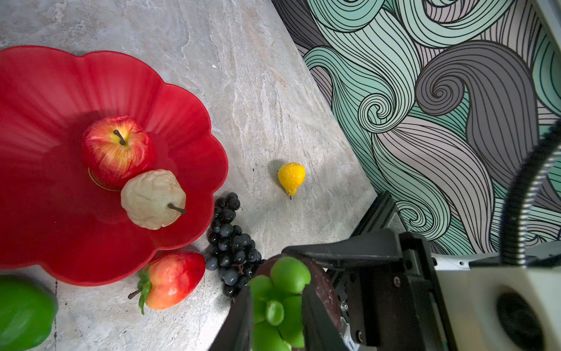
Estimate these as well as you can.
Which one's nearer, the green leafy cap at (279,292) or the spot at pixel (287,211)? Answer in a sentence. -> The nearer one is the green leafy cap at (279,292).
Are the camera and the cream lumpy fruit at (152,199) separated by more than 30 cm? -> no
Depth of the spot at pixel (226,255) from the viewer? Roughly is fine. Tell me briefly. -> Estimated at 27 cm.
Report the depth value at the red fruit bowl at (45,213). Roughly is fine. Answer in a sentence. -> Its depth is about 20 cm.
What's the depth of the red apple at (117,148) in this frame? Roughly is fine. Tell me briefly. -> 20 cm or so.
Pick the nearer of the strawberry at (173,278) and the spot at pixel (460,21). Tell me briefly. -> Looks like the strawberry at (173,278).
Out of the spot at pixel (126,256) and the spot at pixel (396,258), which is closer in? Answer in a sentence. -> That would be the spot at pixel (396,258).
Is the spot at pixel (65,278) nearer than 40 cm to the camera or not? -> yes
